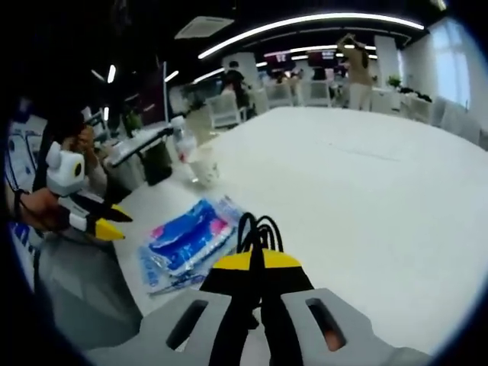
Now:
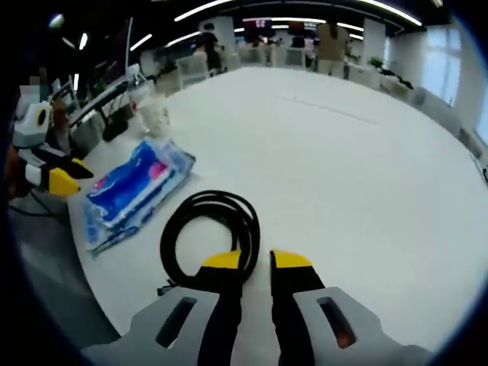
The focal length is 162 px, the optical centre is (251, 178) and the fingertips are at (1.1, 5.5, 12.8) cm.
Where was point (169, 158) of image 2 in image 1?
[229, 215]
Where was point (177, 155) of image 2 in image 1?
[236, 212]
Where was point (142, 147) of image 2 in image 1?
[203, 205]
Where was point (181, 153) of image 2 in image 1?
[241, 211]
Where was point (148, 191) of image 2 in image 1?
[212, 246]
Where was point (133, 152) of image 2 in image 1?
[192, 209]
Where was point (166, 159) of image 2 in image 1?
[226, 217]
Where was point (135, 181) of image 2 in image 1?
[196, 235]
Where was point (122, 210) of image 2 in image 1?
[186, 260]
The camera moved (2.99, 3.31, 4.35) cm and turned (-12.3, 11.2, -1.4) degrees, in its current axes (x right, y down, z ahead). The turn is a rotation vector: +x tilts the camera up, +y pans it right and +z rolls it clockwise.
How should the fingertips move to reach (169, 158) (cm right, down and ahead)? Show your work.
Same point in image 1: (229, 215)
Lens distortion: too large to triangulate
Depth by eye ≈ 21.4 cm
Right of the camera ≈ -12.0 cm
Down from the camera ≈ -3.0 cm
Offset = (right, down, depth) - fingertips = (-12.0, -3.0, 21.4) - (1.1, 5.5, 12.8) = (-13.1, -8.5, 8.6) cm
Between the fingers? no
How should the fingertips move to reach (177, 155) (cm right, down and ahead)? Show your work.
Same point in image 1: (236, 212)
Lens distortion: too large to triangulate
Depth by eye ≈ 21.0 cm
Right of the camera ≈ -10.4 cm
Down from the camera ≈ -3.3 cm
Offset = (right, down, depth) - fingertips = (-10.4, -3.3, 21.0) - (1.1, 5.5, 12.8) = (-11.5, -8.8, 8.2) cm
Between the fingers? no
